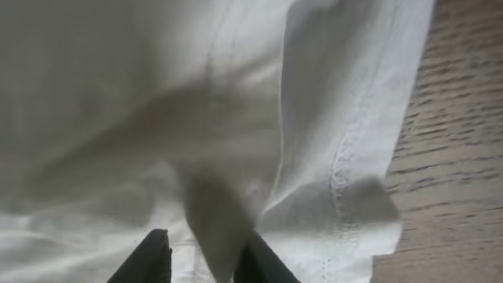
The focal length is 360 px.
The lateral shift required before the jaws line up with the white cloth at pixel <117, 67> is 0.9 inches to the left.
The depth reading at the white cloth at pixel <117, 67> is 4.0 inches.
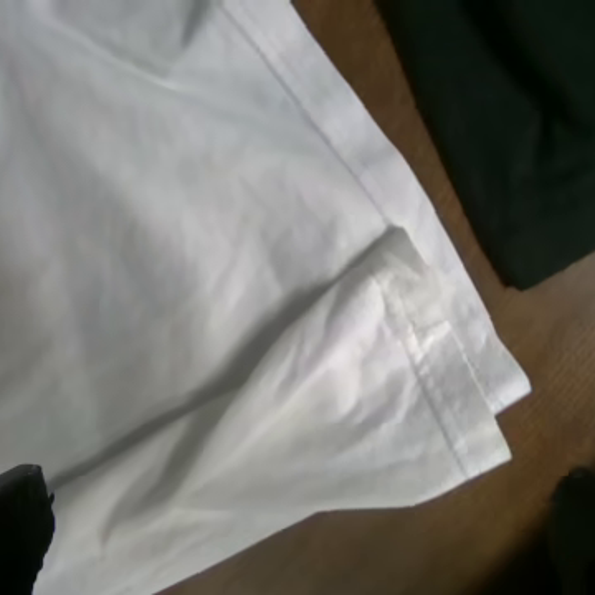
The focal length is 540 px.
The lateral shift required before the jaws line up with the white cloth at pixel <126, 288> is 3.0 inches to the left.
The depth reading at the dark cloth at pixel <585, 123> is 7.6 inches.
